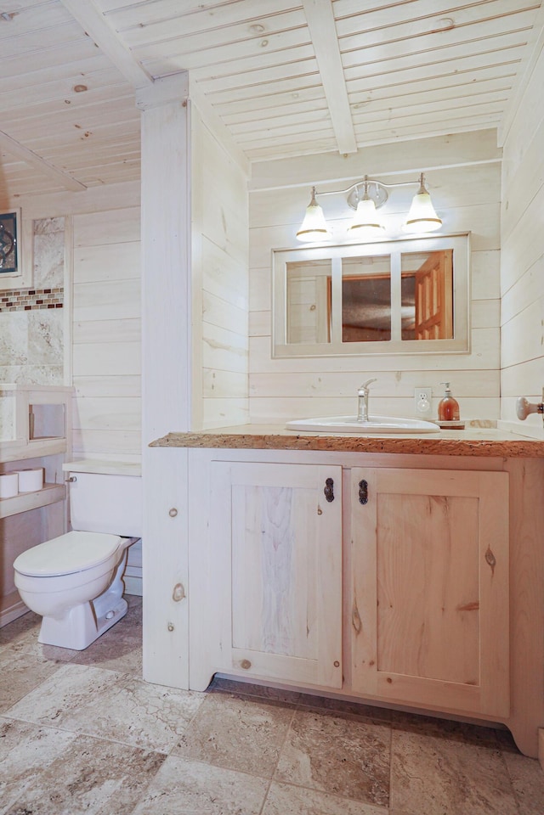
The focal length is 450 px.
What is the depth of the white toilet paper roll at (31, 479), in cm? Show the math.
Edge pixels: (18, 480), (44, 480)
Real span: about 12.7 cm
Span in pixels = 44 - 18 = 26 px
Depth = focal length * real span / span in pixels = 450 * 12.7 / 26 = 219.8 cm
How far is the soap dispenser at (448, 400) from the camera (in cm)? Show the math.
Edge pixels: (447, 382), (449, 422)
Real span: about 16.1 cm
Span in pixels = sqrt((449 - 447)^2 + (422 - 382)^2) = 40 px
Depth = focal length * real span / span in pixels = 450 * 16.1 / 40 = 181.1 cm
